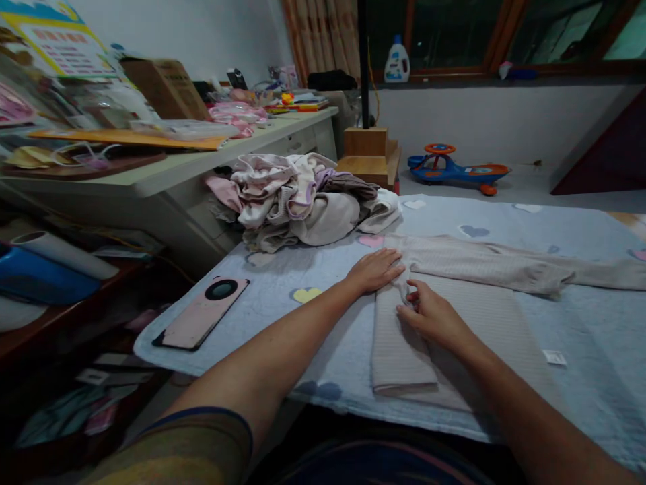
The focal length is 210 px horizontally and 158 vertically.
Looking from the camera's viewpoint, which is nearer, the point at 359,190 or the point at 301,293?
the point at 301,293

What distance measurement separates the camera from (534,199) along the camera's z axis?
1417mm

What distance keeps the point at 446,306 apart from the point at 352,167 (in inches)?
30.80

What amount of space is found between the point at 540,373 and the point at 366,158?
98.8cm

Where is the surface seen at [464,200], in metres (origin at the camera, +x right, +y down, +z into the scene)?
(0.470, -0.185, 0.619)

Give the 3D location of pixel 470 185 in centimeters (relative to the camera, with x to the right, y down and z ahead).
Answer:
(131.8, -67.5, 164.2)

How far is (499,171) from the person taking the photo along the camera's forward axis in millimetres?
1486

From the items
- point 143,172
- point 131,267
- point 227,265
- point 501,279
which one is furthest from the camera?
point 131,267

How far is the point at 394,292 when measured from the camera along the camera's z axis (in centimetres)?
38.9

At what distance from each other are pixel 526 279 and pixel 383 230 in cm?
34.4

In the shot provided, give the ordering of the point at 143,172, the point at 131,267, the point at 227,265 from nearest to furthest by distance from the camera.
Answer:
the point at 143,172, the point at 227,265, the point at 131,267

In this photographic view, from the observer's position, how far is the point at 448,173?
1.67m

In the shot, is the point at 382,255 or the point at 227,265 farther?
the point at 227,265

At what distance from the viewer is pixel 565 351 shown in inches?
9.89

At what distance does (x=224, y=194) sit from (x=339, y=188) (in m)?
0.25

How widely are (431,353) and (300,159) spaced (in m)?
0.55

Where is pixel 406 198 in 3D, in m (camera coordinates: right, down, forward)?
(0.298, -0.209, 0.703)

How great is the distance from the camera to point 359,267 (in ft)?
1.35

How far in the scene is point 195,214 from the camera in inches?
21.26

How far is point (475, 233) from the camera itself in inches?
19.58

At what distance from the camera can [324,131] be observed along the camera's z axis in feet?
3.65

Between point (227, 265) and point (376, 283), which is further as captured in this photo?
point (227, 265)

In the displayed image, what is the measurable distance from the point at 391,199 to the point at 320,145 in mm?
804
